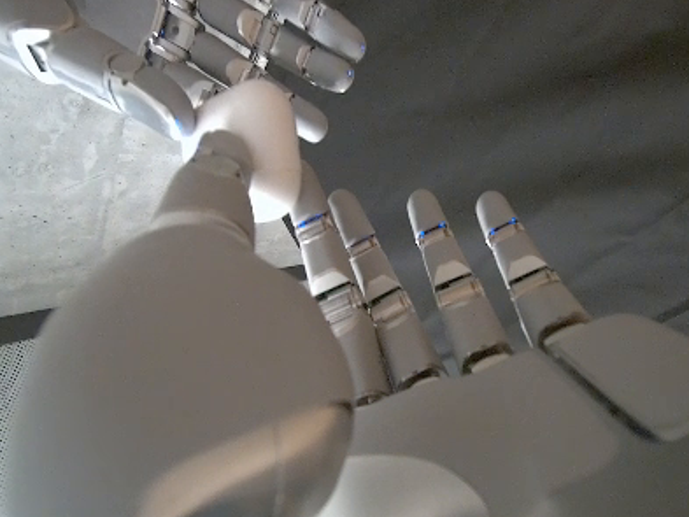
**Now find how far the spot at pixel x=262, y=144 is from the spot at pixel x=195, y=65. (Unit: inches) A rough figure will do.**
5

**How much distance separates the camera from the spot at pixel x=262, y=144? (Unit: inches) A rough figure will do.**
5

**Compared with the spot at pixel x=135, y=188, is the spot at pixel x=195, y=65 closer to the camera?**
Yes

